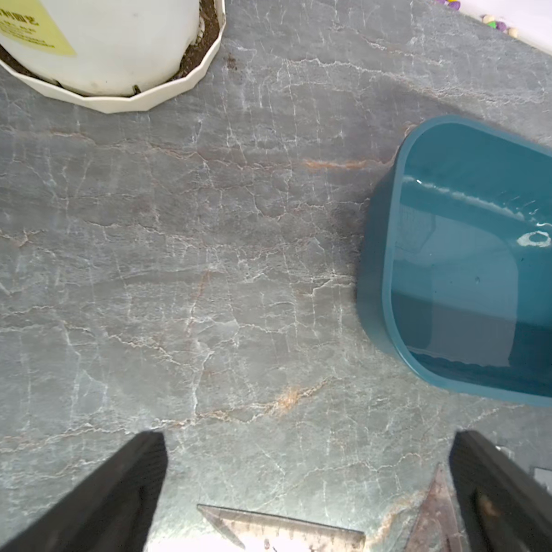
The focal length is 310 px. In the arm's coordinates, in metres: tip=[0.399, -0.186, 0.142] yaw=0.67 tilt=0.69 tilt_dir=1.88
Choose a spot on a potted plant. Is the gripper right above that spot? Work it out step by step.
Potted plant: at (112, 56)
Going straight down, the gripper lands at: (251, 380)
Error right in the image ≈ -0.088 m
Error up in the image ≈ 0.178 m
Image right, in the arm's axes = (cos(yaw), sin(yaw)) = (cos(0.67), sin(0.67)) = (0.784, 0.621)
Image up, in the arm's axes = (-sin(yaw), cos(yaw)) = (-0.621, 0.784)
Move = error right × image right + error up × image up = -0.088 × (0.784, 0.621) + 0.178 × (-0.621, 0.784) = (-0.180, 0.085) m
Goal = tip + move = (0.399, -0.186) + (-0.180, 0.085) = (0.219, -0.101) m
Length of the move = √((-0.180)² + 0.085²) = 0.199 m
Lined up (within 0.02 m)? 0.199 ≥ 0.02, so no
